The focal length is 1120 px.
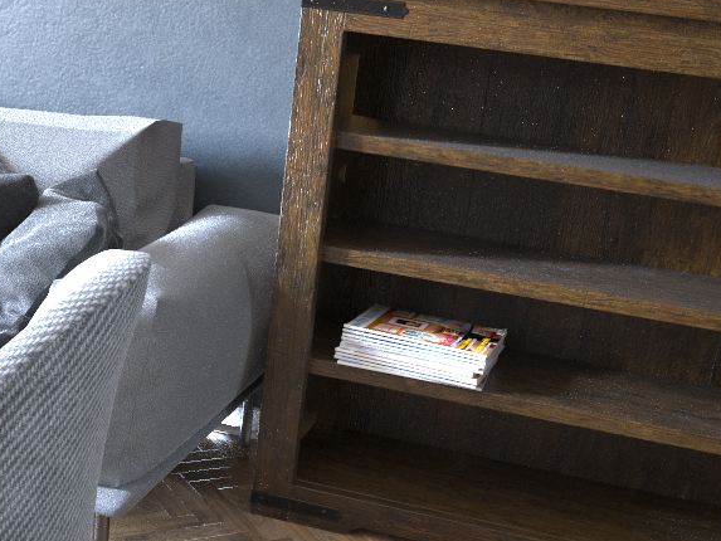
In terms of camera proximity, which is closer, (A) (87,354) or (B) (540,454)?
(A) (87,354)

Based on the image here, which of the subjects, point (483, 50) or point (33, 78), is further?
point (33, 78)

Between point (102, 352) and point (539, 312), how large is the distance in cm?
160

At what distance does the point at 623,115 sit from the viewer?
244cm

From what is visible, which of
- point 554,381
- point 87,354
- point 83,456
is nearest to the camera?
point 87,354

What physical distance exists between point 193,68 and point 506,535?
1307mm

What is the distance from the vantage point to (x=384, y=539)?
2377 mm

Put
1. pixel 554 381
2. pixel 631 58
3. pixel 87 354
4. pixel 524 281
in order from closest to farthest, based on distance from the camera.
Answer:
pixel 87 354
pixel 631 58
pixel 524 281
pixel 554 381

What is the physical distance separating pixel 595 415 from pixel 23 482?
141 cm

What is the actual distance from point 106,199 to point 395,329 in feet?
2.21

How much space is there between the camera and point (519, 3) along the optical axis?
2.07 metres

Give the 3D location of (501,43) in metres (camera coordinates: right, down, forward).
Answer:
(0.26, -0.41, 2.09)

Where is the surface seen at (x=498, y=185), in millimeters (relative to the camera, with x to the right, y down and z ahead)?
(308, -188, 2527)

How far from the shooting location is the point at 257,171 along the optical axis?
2703 millimetres

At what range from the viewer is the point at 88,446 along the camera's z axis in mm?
1166

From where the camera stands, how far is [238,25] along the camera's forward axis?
8.67 feet

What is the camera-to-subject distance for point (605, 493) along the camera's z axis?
254cm

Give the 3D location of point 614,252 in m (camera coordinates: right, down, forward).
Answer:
(0.56, -0.04, 2.50)

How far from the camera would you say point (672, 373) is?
2519mm

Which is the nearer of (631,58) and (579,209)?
(631,58)

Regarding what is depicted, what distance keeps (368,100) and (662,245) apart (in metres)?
0.73

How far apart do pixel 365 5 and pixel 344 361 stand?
2.33 feet

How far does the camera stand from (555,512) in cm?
241
